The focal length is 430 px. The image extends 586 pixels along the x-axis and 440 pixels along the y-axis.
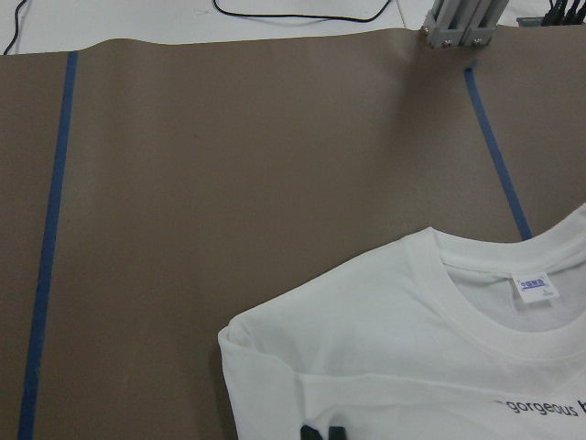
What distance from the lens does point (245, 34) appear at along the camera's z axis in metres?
0.60

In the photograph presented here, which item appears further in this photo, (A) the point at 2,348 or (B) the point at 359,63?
(B) the point at 359,63

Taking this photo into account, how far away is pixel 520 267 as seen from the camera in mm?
350

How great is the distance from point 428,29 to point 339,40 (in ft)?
0.30

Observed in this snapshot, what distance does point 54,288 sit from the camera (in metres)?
0.33

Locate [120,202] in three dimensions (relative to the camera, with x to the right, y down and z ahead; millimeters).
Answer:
(-147, -17, 363)

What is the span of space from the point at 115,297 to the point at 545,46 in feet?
1.64

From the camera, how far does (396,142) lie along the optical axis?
0.40 metres

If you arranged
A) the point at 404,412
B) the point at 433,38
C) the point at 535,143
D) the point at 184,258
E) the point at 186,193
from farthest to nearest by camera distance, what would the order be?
the point at 433,38, the point at 535,143, the point at 186,193, the point at 184,258, the point at 404,412

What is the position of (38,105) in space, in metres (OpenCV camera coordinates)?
(-0.240, -0.110, 0.401)

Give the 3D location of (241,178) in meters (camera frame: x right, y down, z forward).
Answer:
(-0.046, -0.039, 0.378)

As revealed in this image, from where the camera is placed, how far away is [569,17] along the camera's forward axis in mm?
573

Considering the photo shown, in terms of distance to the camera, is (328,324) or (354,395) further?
(328,324)

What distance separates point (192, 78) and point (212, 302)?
22.8 cm

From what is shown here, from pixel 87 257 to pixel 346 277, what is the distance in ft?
0.68

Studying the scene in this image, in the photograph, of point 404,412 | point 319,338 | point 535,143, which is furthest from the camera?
point 535,143

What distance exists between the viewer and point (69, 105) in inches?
15.83

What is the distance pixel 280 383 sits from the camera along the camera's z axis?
11.56 inches

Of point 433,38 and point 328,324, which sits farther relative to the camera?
point 433,38

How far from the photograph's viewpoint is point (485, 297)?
1.111 feet

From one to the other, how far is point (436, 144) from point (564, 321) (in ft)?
0.60

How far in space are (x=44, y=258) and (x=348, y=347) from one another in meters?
0.25

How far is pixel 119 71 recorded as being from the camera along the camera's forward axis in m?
0.42
